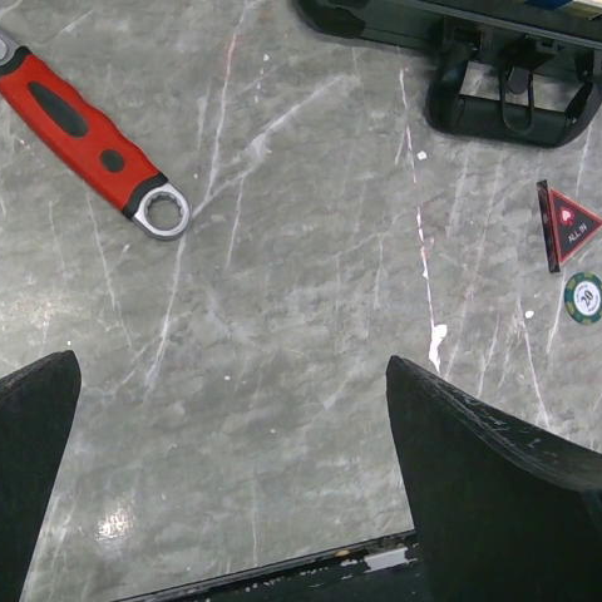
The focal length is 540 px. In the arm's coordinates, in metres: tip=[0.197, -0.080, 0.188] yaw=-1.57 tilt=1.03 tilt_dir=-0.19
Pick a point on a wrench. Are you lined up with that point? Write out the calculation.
Wrench: at (67, 122)
Where the gripper would land, going straight down: (150, 365)
Error right in the picture ≈ -0.053 m
Error up in the picture ≈ 0.134 m
Picture right, in the arm's axes = (cos(yaw), sin(yaw)) = (cos(-1.57), sin(-1.57)) = (0.001, -1.000)
Picture up, in the arm's axes = (-sin(yaw), cos(yaw)) = (1.000, 0.001)
Move = error right · picture right + error up · picture up = -0.053 · (0.001, -1.000) + 0.134 · (1.000, 0.001) = (0.134, 0.053) m
Goal = tip + move = (0.197, -0.080) + (0.134, 0.053) = (0.331, -0.027) m
Length of the move = √(0.134² + 0.053²) = 0.144 m
Lined up (within 0.02 m)? 0.144 ≥ 0.02, so no
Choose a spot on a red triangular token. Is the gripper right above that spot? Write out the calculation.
Red triangular token: at (572, 225)
Where the gripper would land, going straight down: (150, 365)
Error right in the picture ≈ 0.311 m
Error up in the picture ≈ 0.111 m
Picture right, in the arm's axes = (cos(yaw), sin(yaw)) = (cos(-1.57), sin(-1.57)) = (0.001, -1.000)
Picture up, in the arm's axes = (-sin(yaw), cos(yaw)) = (1.000, 0.001)
Move = error right · picture right + error up · picture up = 0.311 · (0.001, -1.000) + 0.111 · (1.000, 0.001) = (0.111, -0.311) m
Goal = tip + move = (0.197, -0.080) + (0.111, -0.311) = (0.308, -0.391) m
Length of the move = √(0.111² + (-0.311)²) = 0.330 m
Lined up (within 0.02 m)? 0.330 ≥ 0.02, so no
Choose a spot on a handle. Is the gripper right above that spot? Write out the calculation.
Handle: at (465, 116)
Where the gripper would land, going straight down: (150, 365)
Error right in the picture ≈ 0.206 m
Error up in the picture ≈ 0.175 m
Picture right, in the arm's axes = (cos(yaw), sin(yaw)) = (cos(-1.57), sin(-1.57)) = (0.001, -1.000)
Picture up, in the arm's axes = (-sin(yaw), cos(yaw)) = (1.000, 0.001)
Move = error right · picture right + error up · picture up = 0.206 · (0.001, -1.000) + 0.175 · (1.000, 0.001) = (0.175, -0.206) m
Goal = tip + move = (0.197, -0.080) + (0.175, -0.206) = (0.372, -0.286) m
Length of the move = √(0.175² + (-0.206)²) = 0.270 m
Lined up (within 0.02 m)? 0.270 ≥ 0.02, so no
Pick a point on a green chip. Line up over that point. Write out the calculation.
Green chip: at (583, 291)
Where the gripper would land, going straight down: (150, 365)
Error right in the picture ≈ 0.327 m
Error up in the picture ≈ 0.061 m
Picture right, in the arm's axes = (cos(yaw), sin(yaw)) = (cos(-1.57), sin(-1.57)) = (0.001, -1.000)
Picture up, in the arm's axes = (-sin(yaw), cos(yaw)) = (1.000, 0.001)
Move = error right · picture right + error up · picture up = 0.327 · (0.001, -1.000) + 0.061 · (1.000, 0.001) = (0.061, -0.327) m
Goal = tip + move = (0.197, -0.080) + (0.061, -0.327) = (0.258, -0.407) m
Length of the move = √(0.061² + (-0.327)²) = 0.333 m
Lined up to begin with (within 0.02 m)? 0.333 ≥ 0.02, so no
